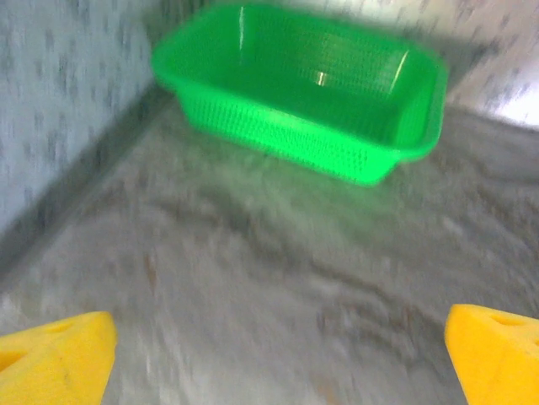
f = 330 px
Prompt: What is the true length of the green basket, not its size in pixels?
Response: about 374 mm

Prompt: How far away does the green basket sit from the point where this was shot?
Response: about 553 mm

